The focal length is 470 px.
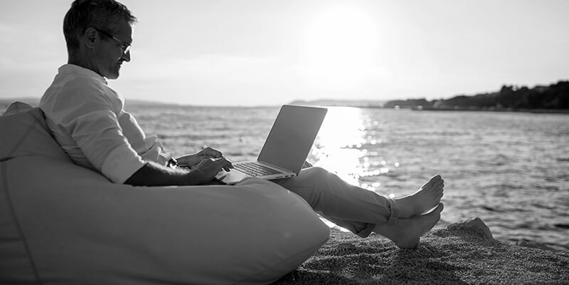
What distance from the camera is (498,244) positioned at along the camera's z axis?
347 centimetres

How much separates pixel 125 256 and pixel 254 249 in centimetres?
58

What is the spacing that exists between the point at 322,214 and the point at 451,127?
28.3 meters

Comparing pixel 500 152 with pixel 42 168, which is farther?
pixel 500 152

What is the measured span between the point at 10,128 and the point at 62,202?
0.51 metres

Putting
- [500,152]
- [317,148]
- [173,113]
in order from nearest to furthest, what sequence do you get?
[500,152] → [317,148] → [173,113]

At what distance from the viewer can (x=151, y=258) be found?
2.06 m

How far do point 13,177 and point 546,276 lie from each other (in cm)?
286

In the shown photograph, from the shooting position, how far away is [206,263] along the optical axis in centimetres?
213

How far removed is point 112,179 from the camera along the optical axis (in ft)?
7.18

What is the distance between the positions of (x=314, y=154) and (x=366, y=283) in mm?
13113

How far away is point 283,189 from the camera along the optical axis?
2.49 meters

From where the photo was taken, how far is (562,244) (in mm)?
5023

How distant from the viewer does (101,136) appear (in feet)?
6.83

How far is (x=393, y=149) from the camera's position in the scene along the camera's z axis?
53.1 feet

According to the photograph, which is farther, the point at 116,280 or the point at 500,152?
the point at 500,152

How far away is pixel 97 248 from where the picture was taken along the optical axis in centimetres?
204

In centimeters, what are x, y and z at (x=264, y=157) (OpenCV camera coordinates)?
(-14, 11, 334)

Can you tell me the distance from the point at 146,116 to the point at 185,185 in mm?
30793

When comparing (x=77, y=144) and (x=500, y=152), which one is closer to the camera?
(x=77, y=144)

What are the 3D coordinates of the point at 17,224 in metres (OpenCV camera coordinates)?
(-1.17, 0.36, 2.05)

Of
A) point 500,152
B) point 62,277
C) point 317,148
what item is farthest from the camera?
point 317,148

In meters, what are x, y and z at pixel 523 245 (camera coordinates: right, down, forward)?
(2.04, 0.88, 4.02)
